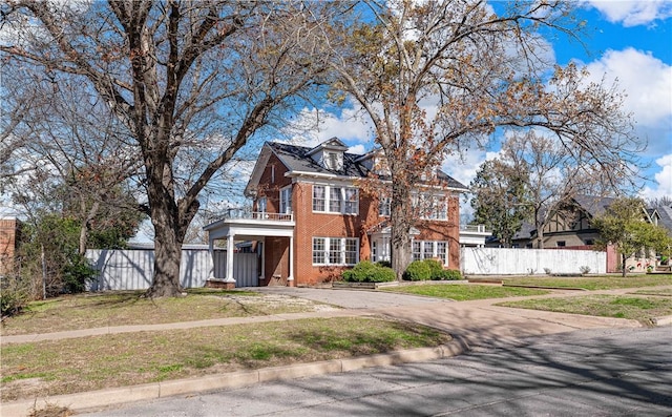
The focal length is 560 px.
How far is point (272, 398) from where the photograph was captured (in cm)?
665

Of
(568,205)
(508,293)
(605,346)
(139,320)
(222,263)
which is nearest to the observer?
(605,346)

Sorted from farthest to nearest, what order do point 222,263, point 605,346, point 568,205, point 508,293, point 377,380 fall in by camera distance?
point 568,205, point 222,263, point 508,293, point 605,346, point 377,380

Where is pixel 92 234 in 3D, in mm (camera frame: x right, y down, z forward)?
(-12159, 1313, 27828)

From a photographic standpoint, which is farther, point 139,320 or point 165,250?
point 165,250

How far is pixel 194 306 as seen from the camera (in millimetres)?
14547

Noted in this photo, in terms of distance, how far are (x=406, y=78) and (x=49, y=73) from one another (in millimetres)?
16265

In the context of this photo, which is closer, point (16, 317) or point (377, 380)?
point (377, 380)

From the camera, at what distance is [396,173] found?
24922 millimetres

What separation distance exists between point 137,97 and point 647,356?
12.7m

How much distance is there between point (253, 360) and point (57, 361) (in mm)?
2832

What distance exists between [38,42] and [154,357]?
859cm

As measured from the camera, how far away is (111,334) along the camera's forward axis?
10438 millimetres

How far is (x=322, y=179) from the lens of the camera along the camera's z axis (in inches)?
1144

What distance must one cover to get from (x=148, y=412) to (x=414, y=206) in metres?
21.9

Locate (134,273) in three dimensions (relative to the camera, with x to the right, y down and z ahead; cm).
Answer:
(-966, 313, 2672)

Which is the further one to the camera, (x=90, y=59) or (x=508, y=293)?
(x=508, y=293)

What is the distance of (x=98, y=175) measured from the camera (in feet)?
55.5

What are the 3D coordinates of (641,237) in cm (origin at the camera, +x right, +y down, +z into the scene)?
(1874, 181, 3419)

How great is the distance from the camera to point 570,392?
6.54 metres

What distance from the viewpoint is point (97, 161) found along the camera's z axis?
17766mm

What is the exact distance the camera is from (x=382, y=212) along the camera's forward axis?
1224 inches

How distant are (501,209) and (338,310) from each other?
1651 inches
